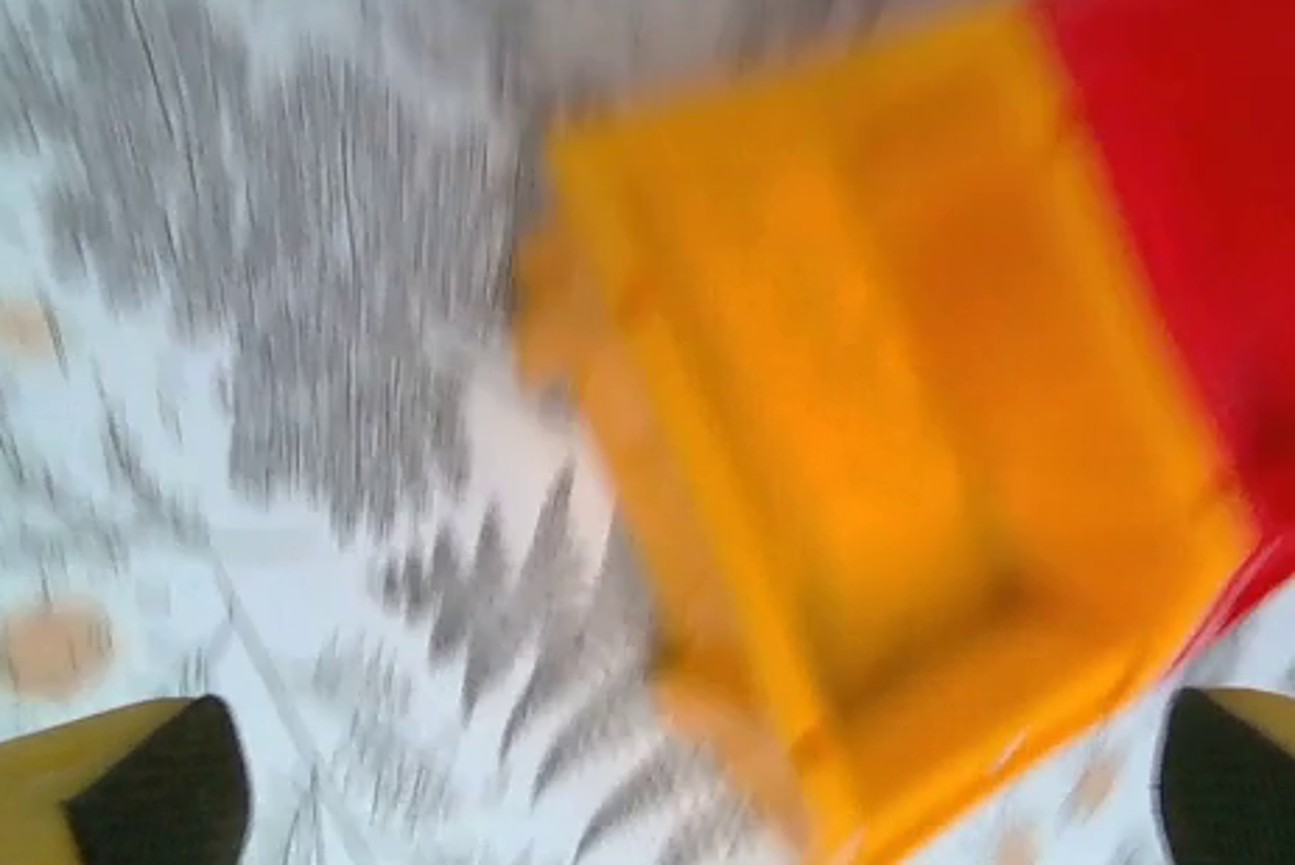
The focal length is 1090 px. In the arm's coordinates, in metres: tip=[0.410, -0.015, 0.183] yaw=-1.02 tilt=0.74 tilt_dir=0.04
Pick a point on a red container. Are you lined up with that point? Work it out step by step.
Red container: pixel (1285, 233)
Going straight down, the gripper lands at: (388, 621)
Error right in the image ≈ 0.255 m
Error up in the image ≈ 0.106 m
Image right, in the arm's axes = (cos(yaw), sin(yaw)) = (cos(-1.02), sin(-1.02)) = (0.523, -0.852)
Image up, in the arm's axes = (-sin(yaw), cos(yaw)) = (0.852, 0.523)
Move = error right × image right + error up × image up = 0.255 × (0.523, -0.852) + 0.106 × (0.852, 0.523) = (0.224, -0.162) m
New position = tip + move = (0.410, -0.015) + (0.224, -0.162) = (0.634, -0.177) m
Distance to move = √(0.224² + (-0.162)²) = 0.276 m
Lined up (within 0.02 m)? 0.276 ≥ 0.02, so no
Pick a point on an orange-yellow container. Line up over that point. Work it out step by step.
Orange-yellow container: pixel (893, 457)
Going straight down, the gripper lands at: (388, 621)
Error right in the image ≈ 0.136 m
Error up in the image ≈ 0.040 m
Image right, in the arm's axes = (cos(yaw), sin(yaw)) = (cos(-1.02), sin(-1.02)) = (0.523, -0.852)
Image up, in the arm's axes = (-sin(yaw), cos(yaw)) = (0.852, 0.523)
Move = error right × image right + error up × image up = 0.136 × (0.523, -0.852) + 0.040 × (0.852, 0.523) = (0.105, -0.095) m
New position = tip + move = (0.410, -0.015) + (0.105, -0.095) = (0.515, -0.110) m
Distance to move = √(0.105² + (-0.095)²) = 0.142 m
Lined up already (within 0.02 m)? 0.142 ≥ 0.02, so no
